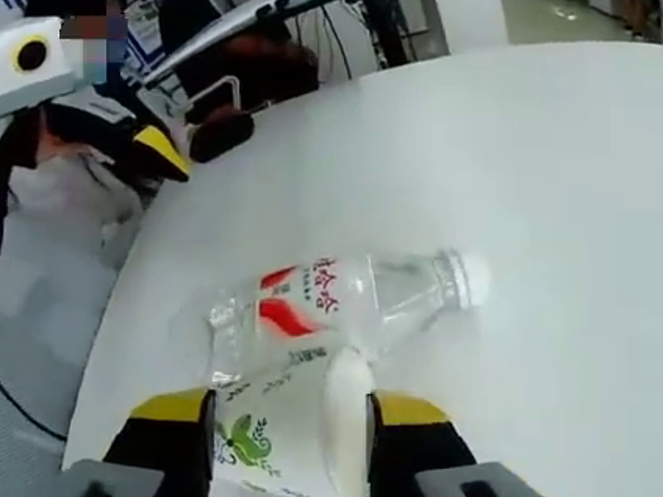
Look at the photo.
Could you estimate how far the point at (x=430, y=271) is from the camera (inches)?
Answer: The depth is 6.1 inches.
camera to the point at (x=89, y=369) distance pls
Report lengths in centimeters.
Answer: About 24.8 centimeters from the camera.
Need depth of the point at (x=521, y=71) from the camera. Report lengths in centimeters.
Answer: The camera is 31.0 centimeters from the point at (x=521, y=71).
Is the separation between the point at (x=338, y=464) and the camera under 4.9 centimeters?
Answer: No.
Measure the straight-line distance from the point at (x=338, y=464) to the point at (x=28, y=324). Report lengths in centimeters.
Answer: Estimated: 32.4 centimeters.
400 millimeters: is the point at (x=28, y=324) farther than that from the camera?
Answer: No.
